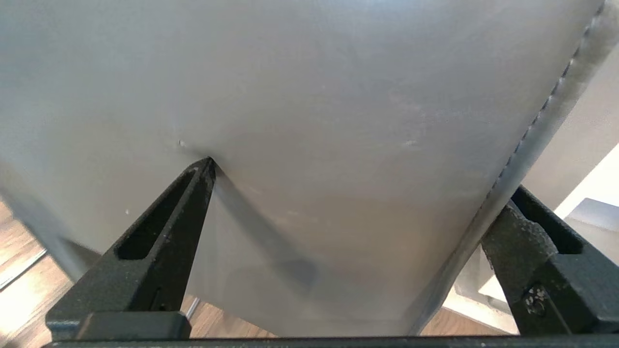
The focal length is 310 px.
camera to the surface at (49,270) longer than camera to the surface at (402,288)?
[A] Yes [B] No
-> [A] Yes
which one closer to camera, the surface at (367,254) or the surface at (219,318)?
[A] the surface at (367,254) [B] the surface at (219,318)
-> [A] the surface at (367,254)
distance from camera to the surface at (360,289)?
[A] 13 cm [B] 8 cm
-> [A] 13 cm
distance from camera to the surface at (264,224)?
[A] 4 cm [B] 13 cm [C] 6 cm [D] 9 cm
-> [B] 13 cm
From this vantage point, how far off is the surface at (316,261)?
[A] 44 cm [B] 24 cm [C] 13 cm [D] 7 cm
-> [C] 13 cm
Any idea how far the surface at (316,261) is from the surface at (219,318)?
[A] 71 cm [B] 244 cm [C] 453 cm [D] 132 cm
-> [A] 71 cm
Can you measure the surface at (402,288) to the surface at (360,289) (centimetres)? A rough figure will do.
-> 2 cm
